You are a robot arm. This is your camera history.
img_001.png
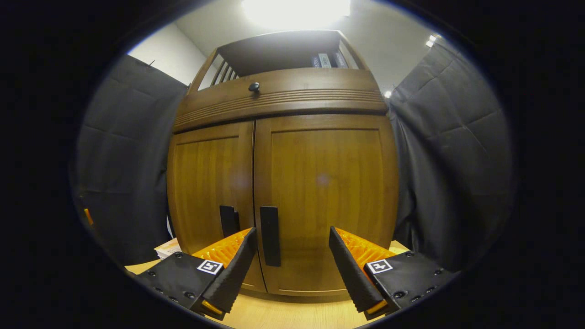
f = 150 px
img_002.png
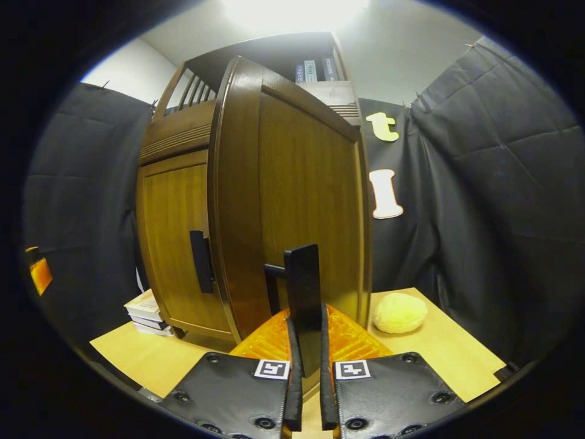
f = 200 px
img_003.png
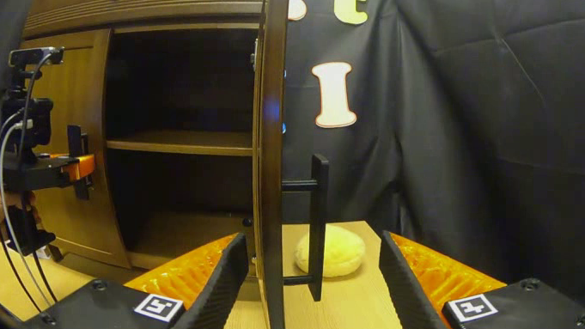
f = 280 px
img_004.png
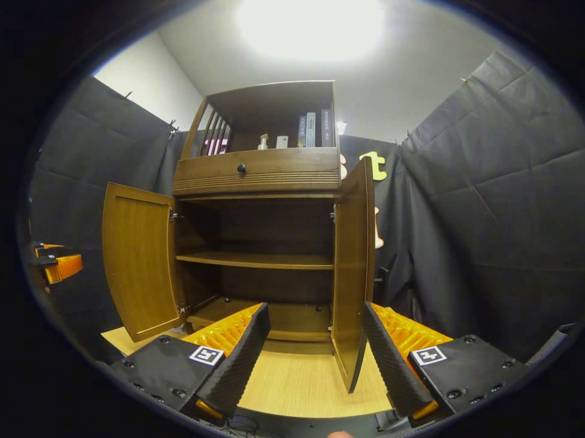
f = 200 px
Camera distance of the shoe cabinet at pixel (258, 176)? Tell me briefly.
The camera is 22.1 inches from the shoe cabinet at pixel (258, 176).
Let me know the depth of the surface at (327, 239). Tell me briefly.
33.3 inches from the camera.
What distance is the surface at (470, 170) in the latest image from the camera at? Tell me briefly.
I'd say 23.8 inches.
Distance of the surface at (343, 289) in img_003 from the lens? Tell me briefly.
I'd say 23.1 inches.
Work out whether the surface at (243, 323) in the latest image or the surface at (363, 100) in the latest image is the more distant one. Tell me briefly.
The farther one is the surface at (363, 100) in the latest image.
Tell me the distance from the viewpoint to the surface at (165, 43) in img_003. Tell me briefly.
Depth: 17.8 inches.
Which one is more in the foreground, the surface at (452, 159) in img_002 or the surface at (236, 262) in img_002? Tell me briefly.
It's the surface at (236, 262) in img_002.
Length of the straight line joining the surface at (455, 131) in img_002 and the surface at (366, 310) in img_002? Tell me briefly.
That's roughly 40.6 inches.
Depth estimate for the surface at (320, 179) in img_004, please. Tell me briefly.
I'd estimate 21.2 inches.
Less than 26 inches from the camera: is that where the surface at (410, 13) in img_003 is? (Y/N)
N
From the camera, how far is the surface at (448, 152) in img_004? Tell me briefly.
Looks like 30.0 inches.
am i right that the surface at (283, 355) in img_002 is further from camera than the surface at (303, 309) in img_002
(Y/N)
N
